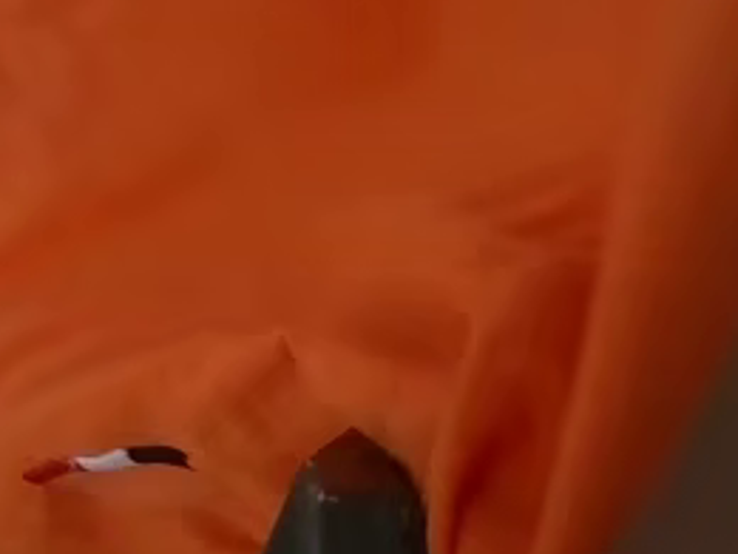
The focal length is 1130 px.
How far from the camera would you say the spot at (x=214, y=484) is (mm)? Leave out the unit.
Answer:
114
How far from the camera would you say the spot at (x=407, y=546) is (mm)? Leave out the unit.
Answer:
70
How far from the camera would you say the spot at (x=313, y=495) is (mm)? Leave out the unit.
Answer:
73
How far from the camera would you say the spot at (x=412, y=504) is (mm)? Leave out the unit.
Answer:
73
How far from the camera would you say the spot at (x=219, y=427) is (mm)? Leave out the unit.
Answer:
105
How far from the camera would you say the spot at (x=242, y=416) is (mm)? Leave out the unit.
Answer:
102
